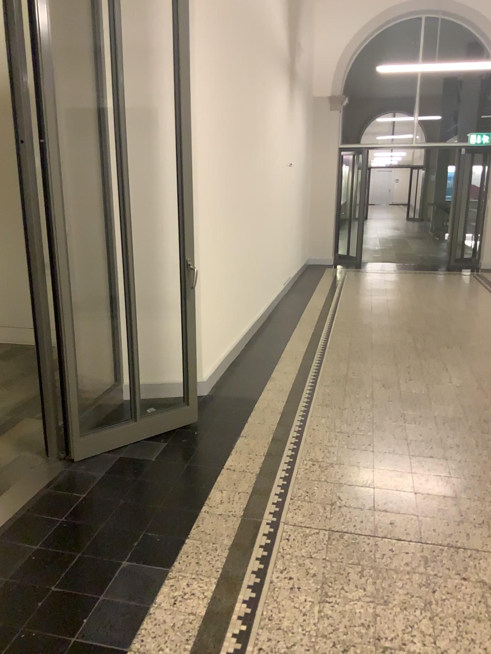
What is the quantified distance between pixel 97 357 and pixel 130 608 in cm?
208

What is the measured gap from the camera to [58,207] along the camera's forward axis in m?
2.68

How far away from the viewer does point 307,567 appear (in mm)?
2193

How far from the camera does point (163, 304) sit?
3.71 meters

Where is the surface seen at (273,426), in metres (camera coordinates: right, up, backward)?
(0.19, -0.69, -3.47)

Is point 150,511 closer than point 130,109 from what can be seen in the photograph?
Yes

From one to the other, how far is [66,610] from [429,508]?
65.4 inches

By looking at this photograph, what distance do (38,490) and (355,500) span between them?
1568 millimetres

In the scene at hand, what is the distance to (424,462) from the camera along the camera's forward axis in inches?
119

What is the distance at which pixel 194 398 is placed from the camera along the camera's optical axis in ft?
11.4

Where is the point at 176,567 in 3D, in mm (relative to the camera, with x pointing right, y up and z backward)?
(-273, -994, -2174)

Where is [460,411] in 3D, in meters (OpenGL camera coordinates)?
(1.48, -0.63, -3.70)

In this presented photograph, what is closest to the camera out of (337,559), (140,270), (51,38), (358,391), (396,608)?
(396,608)

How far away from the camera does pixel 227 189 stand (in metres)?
4.36

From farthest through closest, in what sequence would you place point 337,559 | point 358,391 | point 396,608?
point 358,391, point 337,559, point 396,608

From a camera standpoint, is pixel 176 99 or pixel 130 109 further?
pixel 130 109

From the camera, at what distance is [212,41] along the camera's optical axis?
3.85 metres

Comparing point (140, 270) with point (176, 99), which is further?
point (140, 270)

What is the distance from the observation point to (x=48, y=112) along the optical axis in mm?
2545

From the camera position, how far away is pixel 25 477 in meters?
2.82

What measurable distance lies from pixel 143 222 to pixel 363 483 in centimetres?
212

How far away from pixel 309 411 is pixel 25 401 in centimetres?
198

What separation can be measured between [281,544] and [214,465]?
74cm
